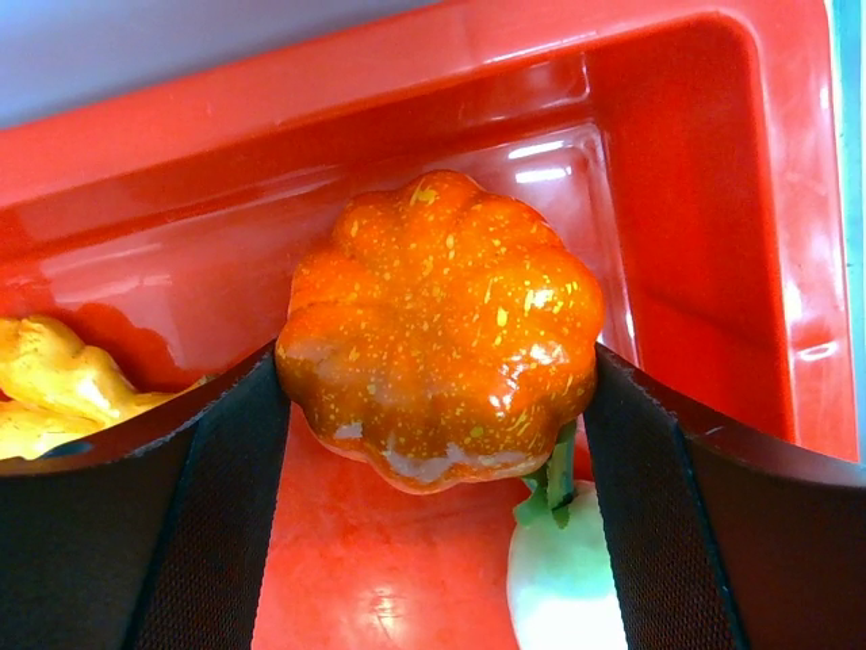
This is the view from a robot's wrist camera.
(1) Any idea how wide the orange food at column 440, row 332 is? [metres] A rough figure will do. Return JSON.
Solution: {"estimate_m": 0.08}
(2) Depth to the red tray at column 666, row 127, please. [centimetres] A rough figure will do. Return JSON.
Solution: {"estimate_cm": 13}
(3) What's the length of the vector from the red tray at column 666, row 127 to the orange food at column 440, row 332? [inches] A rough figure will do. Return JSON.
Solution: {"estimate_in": 3}
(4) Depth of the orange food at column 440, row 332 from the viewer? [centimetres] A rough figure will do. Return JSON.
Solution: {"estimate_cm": 12}
